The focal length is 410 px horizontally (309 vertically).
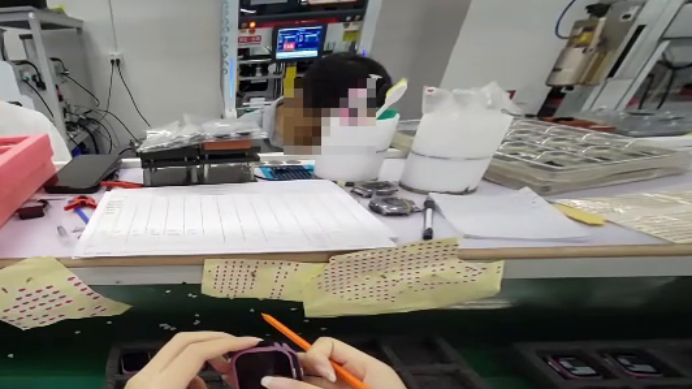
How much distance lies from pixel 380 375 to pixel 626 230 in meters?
0.358

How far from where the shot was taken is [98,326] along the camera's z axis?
541 mm

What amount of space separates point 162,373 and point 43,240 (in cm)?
26.1

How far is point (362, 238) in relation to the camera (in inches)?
17.05

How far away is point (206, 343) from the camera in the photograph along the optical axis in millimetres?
231

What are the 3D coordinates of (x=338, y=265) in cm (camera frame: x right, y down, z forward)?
(-0.2, 8.8, 42.2)

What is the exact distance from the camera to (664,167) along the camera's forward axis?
74.2 cm

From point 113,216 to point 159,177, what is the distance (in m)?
0.232

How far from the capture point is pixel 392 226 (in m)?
0.478

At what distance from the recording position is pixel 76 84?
2.868 m

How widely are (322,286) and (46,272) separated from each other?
0.281 meters

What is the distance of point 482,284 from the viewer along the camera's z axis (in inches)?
18.76

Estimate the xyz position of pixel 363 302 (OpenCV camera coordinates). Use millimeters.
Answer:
(24, 148, 462)

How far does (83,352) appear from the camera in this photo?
469 millimetres

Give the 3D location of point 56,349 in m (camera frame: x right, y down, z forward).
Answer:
(-0.393, 0.284, 0.465)

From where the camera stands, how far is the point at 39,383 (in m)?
0.383
